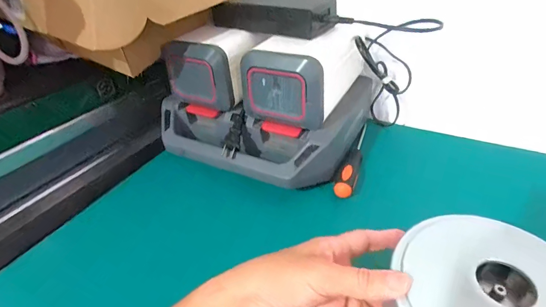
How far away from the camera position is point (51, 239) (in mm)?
399

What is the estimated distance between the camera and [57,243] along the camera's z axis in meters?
0.403

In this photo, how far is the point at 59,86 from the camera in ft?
1.895

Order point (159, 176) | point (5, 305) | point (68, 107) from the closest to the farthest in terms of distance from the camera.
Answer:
point (5, 305) → point (159, 176) → point (68, 107)

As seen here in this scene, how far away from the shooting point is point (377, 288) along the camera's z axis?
20.2cm

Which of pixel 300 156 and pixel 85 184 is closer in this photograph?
pixel 300 156

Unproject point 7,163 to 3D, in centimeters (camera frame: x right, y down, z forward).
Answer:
(-34.3, 1.3, 42.0)

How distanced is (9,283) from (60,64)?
366mm

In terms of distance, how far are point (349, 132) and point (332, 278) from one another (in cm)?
27.9

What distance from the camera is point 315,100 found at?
384 mm

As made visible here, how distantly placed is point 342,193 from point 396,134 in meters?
0.190

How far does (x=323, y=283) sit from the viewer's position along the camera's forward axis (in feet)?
0.673

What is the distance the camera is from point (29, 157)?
1.450ft

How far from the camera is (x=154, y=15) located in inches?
20.18

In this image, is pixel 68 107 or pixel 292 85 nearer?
pixel 292 85

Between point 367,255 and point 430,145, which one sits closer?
point 367,255

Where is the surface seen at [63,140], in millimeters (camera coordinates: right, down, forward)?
(-307, -18, 476)

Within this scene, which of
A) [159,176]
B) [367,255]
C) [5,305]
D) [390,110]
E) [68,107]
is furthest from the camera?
[68,107]

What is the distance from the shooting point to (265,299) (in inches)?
8.13

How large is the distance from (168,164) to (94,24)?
8.00 inches

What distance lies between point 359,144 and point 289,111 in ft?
0.486

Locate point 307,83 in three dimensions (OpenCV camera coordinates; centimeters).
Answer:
(4.0, -8.0, 37.3)

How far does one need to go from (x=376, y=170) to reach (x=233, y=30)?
0.914 feet
